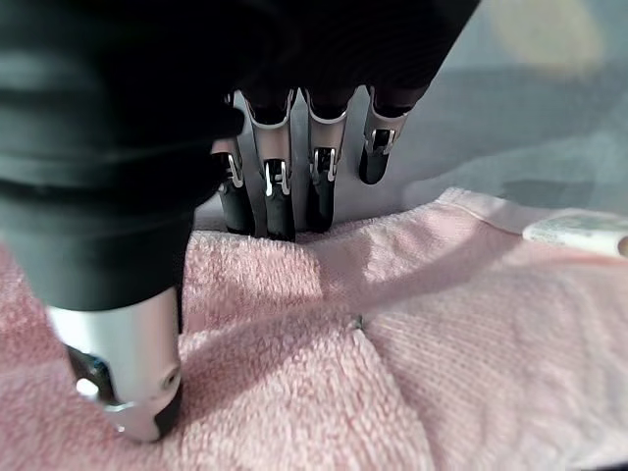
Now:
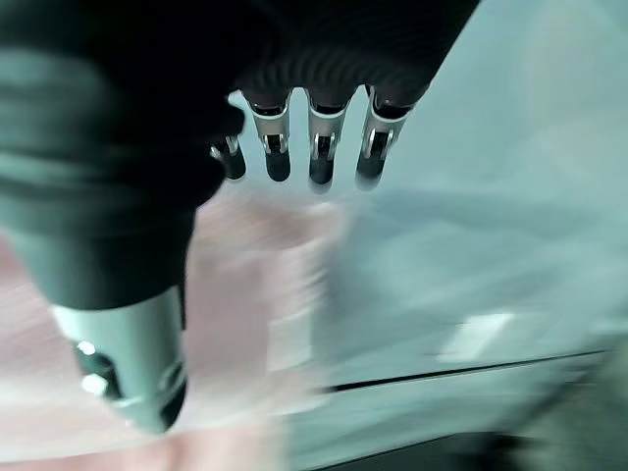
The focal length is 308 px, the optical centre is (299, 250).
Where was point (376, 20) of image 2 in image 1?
on the gripper
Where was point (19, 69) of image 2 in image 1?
on the gripper
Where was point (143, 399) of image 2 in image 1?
on the gripper
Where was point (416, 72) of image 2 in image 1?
on the gripper
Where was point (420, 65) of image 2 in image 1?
on the gripper
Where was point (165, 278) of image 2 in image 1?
on the gripper
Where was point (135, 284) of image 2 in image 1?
on the gripper
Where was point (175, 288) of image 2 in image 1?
on the gripper
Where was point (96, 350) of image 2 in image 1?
on the gripper
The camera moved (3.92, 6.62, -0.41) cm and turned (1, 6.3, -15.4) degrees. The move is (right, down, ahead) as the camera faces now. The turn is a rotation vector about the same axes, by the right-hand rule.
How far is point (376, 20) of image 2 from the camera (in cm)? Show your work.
Same point in image 1: it moves with the camera, so can't triangulate
Depth ≈ 6.5 cm
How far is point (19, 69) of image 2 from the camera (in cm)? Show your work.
Same point in image 1: it moves with the camera, so can't triangulate
Depth ≈ 4.5 cm
